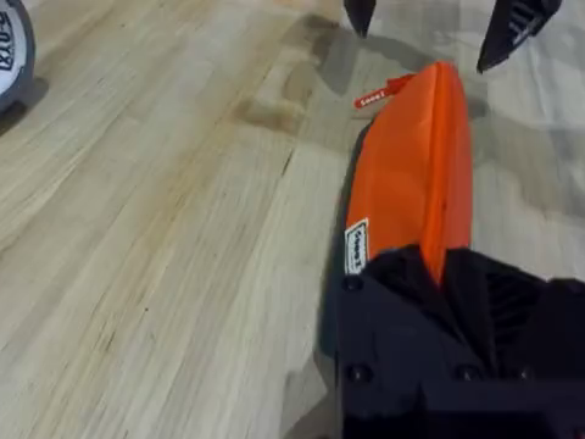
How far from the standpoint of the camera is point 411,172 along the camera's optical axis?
8.61 inches

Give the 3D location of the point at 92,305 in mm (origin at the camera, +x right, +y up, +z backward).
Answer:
(-112, -48, -259)

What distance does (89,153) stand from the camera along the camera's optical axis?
0.33m

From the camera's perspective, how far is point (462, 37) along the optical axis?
0.51m

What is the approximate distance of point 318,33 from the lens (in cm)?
47.1

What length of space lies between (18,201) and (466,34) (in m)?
0.48

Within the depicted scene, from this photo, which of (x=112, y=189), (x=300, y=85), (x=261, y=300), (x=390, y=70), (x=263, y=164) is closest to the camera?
(x=261, y=300)

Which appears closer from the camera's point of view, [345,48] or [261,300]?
[261,300]

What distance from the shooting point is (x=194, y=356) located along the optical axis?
0.805ft

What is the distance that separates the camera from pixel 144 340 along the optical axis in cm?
24.8

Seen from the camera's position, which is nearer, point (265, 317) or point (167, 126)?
point (265, 317)

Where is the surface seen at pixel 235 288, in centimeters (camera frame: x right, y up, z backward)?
(-3.4, -4.2, -27.4)

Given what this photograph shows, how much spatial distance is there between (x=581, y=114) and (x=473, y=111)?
0.417 feet

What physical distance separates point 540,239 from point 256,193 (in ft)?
0.71

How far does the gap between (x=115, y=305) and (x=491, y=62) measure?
12.45 inches

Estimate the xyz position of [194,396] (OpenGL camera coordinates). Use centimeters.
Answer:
(-5.0, -9.1, -23.2)

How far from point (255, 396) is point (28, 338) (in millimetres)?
123

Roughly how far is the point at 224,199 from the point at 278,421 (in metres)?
0.15

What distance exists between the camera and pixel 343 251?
299 mm

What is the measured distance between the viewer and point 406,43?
48.1 centimetres

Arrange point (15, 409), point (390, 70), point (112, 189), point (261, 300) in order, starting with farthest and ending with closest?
point (390, 70) → point (112, 189) → point (261, 300) → point (15, 409)

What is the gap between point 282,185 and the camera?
331mm

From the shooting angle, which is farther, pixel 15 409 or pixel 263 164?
pixel 263 164
